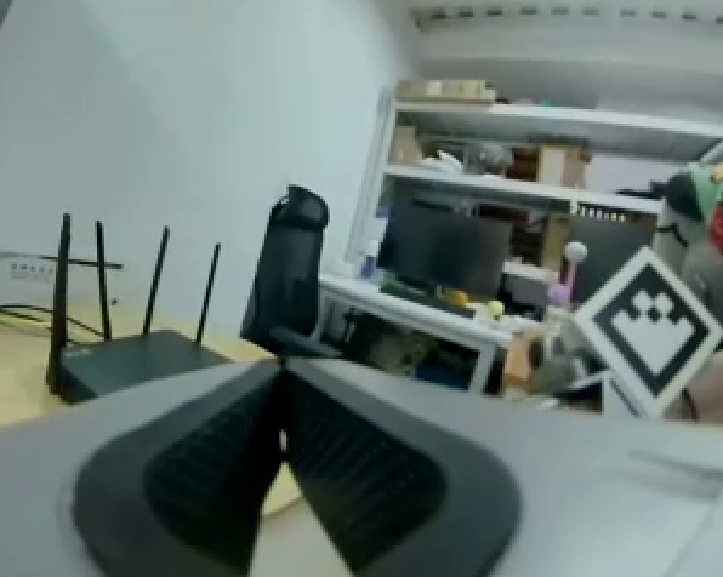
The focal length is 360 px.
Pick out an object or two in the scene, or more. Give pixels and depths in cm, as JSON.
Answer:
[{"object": "router", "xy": [144, 355], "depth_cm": 46.4}]

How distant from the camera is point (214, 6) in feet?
2.179

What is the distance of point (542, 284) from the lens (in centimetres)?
187.1

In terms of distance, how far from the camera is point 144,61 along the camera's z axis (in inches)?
22.51

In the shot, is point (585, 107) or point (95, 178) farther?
point (585, 107)

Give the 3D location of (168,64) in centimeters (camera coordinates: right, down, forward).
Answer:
(-41.7, -49.1, 62.6)

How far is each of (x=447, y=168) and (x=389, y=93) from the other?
59.9cm

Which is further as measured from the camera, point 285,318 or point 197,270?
point 285,318

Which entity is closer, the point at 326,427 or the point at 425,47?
the point at 326,427

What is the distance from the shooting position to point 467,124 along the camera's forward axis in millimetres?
2098

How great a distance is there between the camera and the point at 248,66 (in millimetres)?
833

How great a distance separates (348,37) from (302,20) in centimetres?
77.0

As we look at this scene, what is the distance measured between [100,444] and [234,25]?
1013 millimetres

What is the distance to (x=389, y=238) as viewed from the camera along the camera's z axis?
6.088ft

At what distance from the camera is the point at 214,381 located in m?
0.097

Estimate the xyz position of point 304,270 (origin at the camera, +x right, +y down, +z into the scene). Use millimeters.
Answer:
(-232, -71, 1521)

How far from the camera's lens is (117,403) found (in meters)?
0.077

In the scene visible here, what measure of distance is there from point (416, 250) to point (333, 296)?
0.452 m
